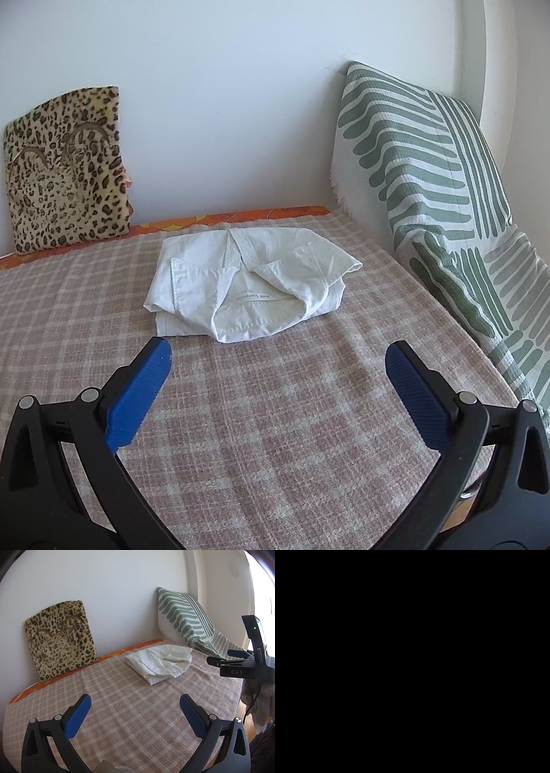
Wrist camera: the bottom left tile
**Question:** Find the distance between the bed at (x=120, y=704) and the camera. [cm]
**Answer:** 28.3 cm

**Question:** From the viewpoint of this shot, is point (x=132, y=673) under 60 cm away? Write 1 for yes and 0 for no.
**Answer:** 1

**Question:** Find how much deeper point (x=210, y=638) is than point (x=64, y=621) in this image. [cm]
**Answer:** 34.7 cm

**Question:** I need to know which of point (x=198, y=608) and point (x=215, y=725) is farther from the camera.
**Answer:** point (x=198, y=608)

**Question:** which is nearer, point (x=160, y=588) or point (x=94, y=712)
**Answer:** point (x=94, y=712)

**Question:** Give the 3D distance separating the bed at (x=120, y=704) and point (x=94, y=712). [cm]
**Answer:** 7.9 cm

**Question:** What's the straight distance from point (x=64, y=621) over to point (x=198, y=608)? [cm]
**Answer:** 102.9 cm

